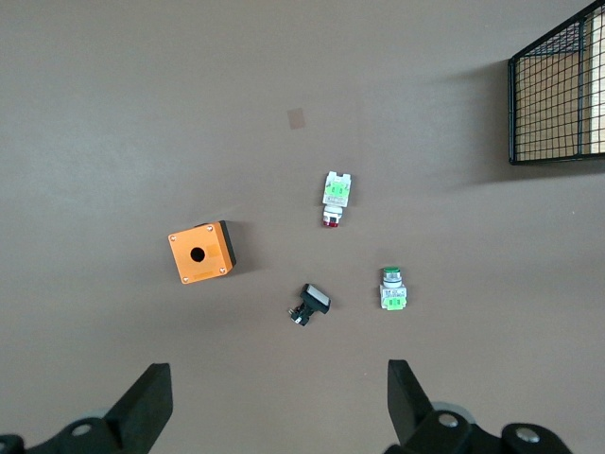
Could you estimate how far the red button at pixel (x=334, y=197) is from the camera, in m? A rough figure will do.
0.56 m
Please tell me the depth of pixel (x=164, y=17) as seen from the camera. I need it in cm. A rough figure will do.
55 cm
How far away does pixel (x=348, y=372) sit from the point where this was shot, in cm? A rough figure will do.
62 cm
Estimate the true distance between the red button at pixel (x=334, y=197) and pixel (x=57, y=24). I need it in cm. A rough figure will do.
50 cm
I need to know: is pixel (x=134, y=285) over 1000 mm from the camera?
no
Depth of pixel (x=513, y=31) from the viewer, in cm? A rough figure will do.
54 cm
